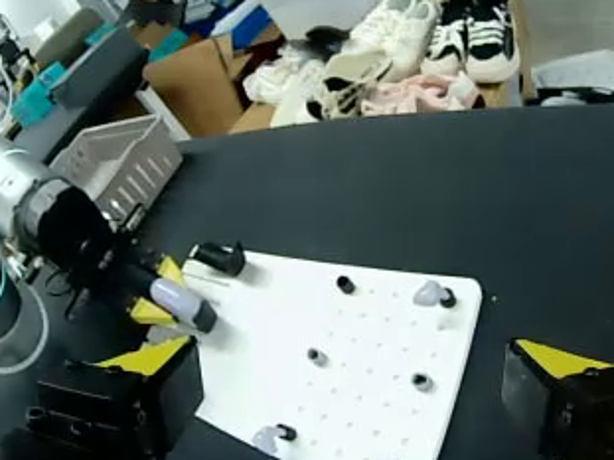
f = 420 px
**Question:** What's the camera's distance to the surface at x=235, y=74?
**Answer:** about 179.2 cm

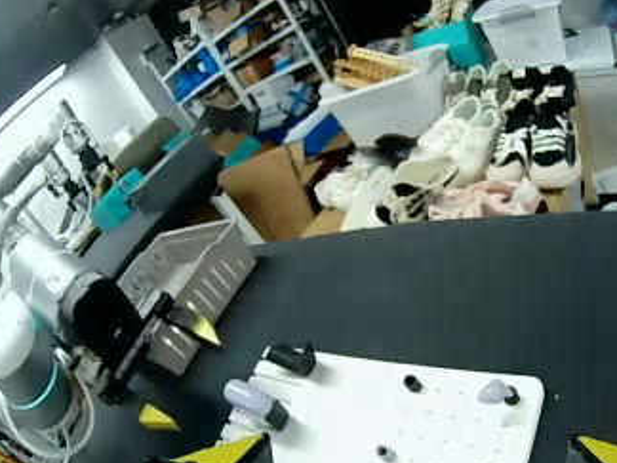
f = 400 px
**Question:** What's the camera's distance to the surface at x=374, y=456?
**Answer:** about 26.3 cm

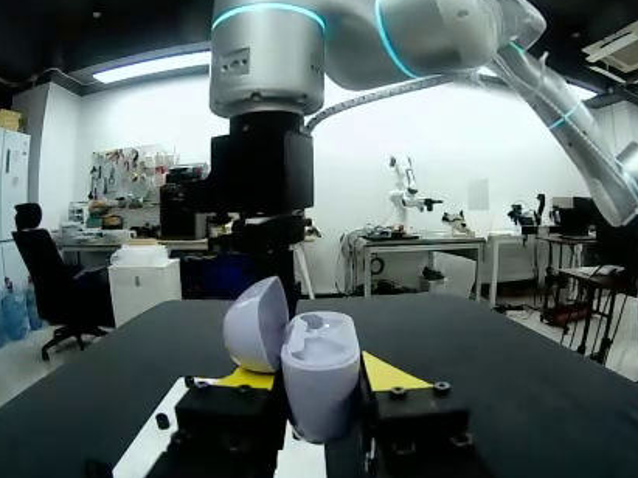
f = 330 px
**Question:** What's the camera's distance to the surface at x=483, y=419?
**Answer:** about 24.3 cm

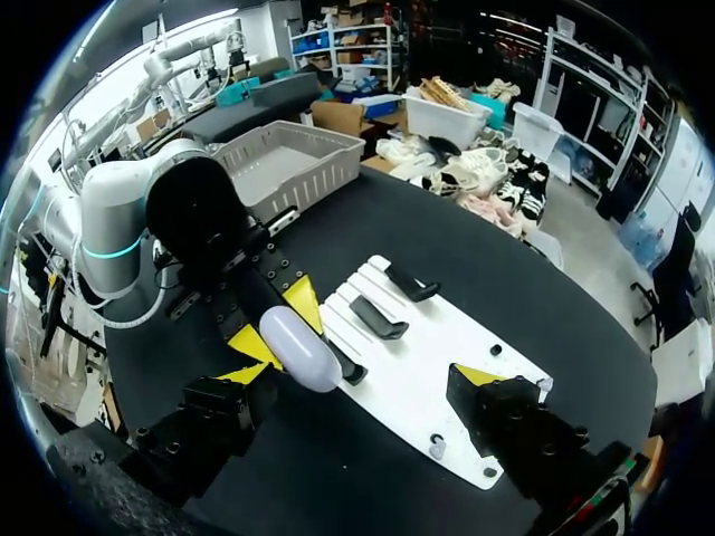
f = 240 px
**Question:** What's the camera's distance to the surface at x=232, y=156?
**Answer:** about 48.4 cm

